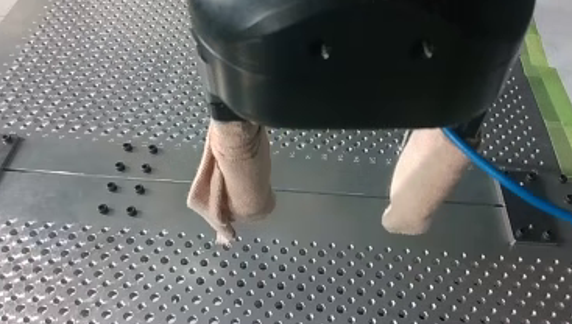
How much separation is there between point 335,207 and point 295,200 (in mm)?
47

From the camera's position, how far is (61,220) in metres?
0.513

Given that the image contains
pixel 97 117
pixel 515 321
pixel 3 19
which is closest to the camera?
pixel 515 321

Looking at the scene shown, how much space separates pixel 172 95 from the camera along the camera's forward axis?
0.643 meters

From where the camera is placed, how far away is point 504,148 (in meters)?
0.593

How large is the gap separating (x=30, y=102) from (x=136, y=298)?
12.79 inches

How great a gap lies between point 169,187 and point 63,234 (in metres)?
0.116

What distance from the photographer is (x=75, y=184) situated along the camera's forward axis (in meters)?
0.544

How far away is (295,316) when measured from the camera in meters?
0.448

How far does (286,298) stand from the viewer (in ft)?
1.511

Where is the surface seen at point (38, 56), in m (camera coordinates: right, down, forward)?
(-0.347, -0.147, 0.687)

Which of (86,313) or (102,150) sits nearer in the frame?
(86,313)

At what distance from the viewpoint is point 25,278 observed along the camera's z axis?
47.3cm

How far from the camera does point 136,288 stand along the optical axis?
46.5cm

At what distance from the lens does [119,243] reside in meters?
0.497

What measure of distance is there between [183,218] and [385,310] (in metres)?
0.233

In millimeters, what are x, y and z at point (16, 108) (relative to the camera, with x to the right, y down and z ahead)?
(-341, -68, 620)

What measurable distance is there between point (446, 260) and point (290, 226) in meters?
0.169

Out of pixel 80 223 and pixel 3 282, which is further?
pixel 80 223

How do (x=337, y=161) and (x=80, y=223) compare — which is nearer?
(x=80, y=223)

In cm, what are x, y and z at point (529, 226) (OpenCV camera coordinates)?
(27.0, 7.2, 51.4)

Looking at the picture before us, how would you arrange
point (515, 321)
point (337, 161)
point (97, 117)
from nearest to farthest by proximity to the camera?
point (515, 321) < point (337, 161) < point (97, 117)

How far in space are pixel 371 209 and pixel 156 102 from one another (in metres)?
0.315
